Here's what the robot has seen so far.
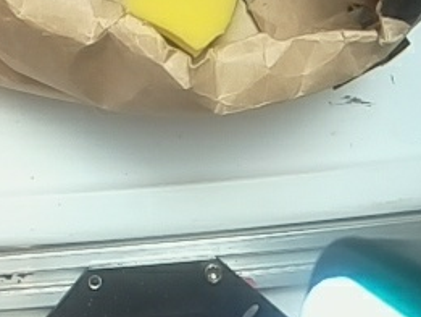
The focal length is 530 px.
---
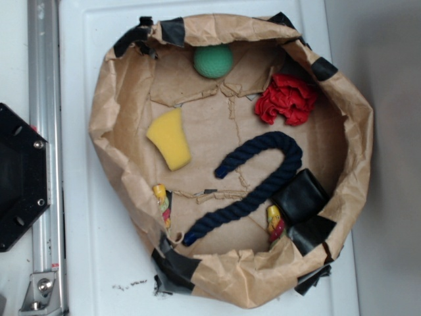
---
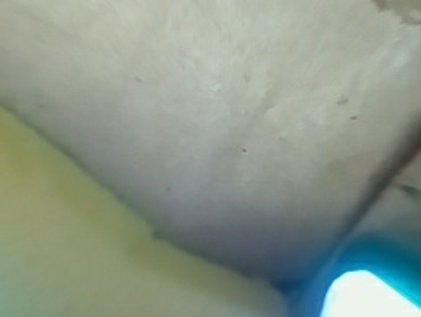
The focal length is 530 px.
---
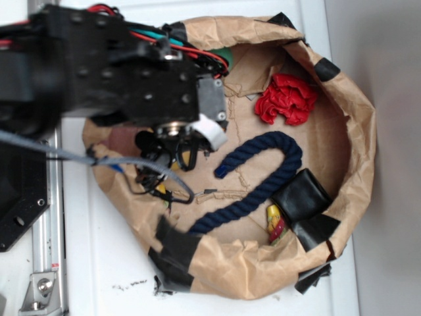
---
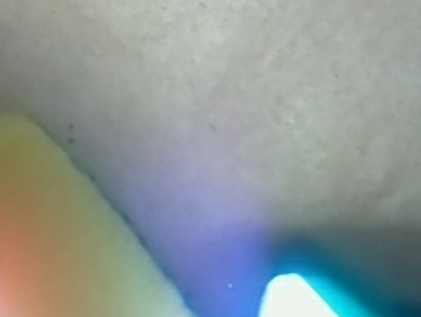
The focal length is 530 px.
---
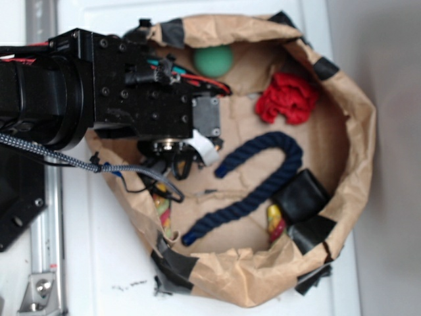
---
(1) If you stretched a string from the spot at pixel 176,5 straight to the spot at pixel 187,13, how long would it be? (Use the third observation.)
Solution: About 0.003m.
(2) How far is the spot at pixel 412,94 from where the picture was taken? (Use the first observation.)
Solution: Its depth is about 0.332m.
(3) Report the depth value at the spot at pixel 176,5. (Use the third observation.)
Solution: It's about 0.099m away.
